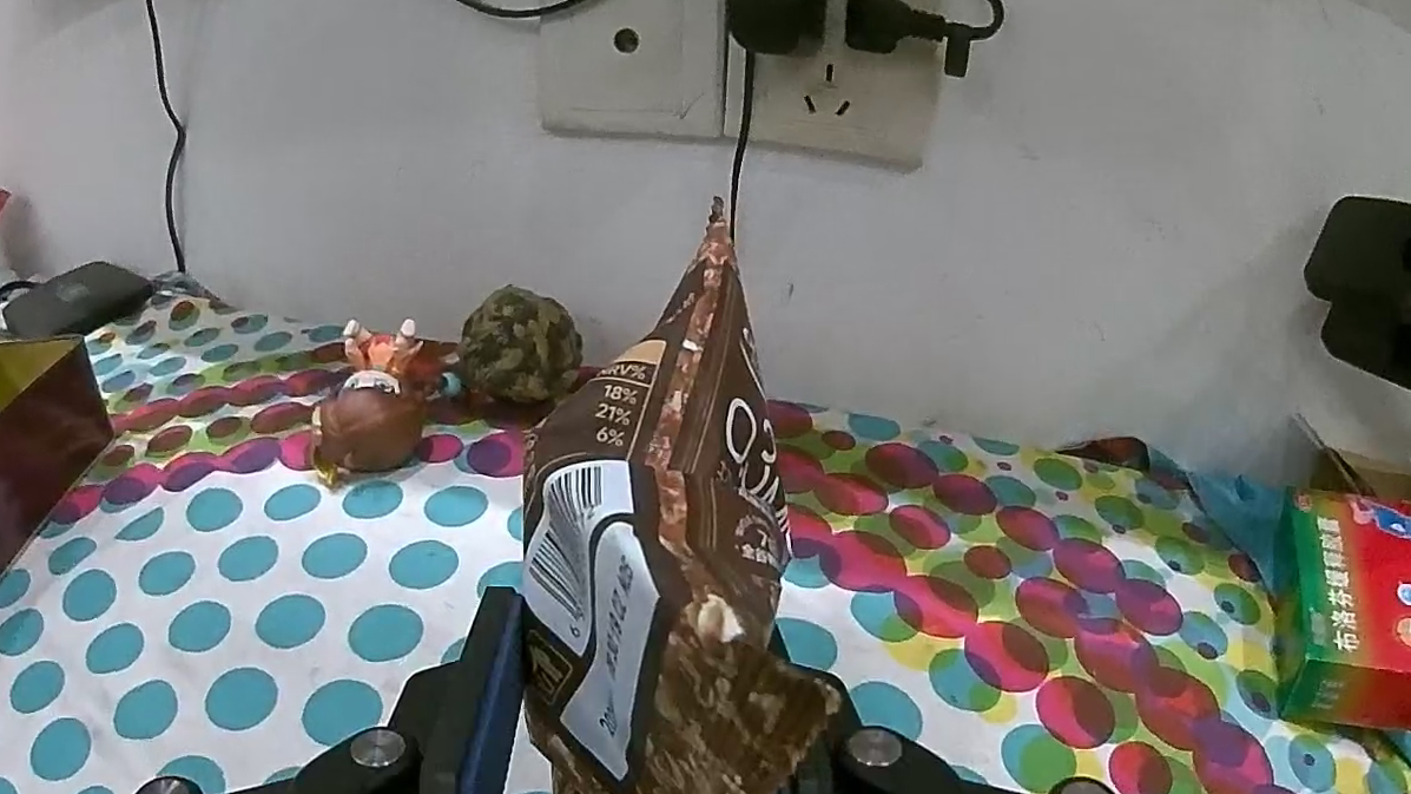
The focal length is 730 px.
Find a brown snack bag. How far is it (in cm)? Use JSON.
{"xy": [685, 519], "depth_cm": 9.1}
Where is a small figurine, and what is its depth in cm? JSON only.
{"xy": [378, 414], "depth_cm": 27.0}
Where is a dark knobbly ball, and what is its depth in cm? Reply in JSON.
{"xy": [522, 343], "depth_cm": 30.3}
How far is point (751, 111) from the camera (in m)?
0.272
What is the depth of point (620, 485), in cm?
9.5
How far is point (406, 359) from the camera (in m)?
0.290
